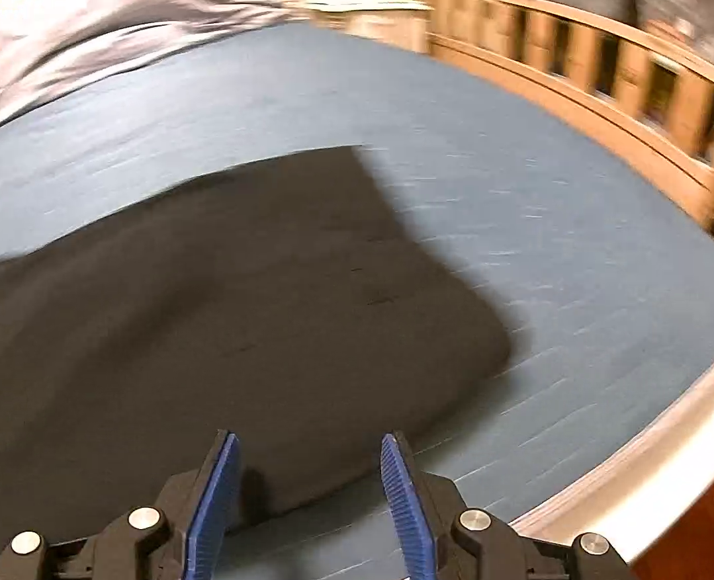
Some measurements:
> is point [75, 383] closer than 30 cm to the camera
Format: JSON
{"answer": true}
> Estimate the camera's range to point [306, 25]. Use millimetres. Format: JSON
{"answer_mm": 1147}
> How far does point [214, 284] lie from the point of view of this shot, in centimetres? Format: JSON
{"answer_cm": 20.3}
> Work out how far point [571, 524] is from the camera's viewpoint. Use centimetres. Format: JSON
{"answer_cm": 13.3}
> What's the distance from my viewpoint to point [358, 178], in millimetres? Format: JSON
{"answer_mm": 287}
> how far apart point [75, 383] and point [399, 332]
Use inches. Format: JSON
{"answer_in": 6.1}
